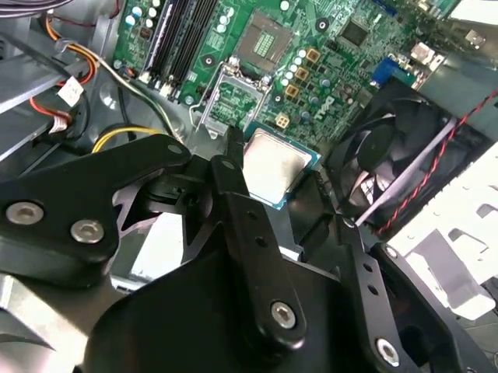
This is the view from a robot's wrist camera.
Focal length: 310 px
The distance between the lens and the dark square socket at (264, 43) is 274 mm.
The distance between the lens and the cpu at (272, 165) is 148 mm.
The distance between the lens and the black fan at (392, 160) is 210 mm.
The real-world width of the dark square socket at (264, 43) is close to 39 mm.
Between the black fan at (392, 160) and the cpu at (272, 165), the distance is 107 mm.
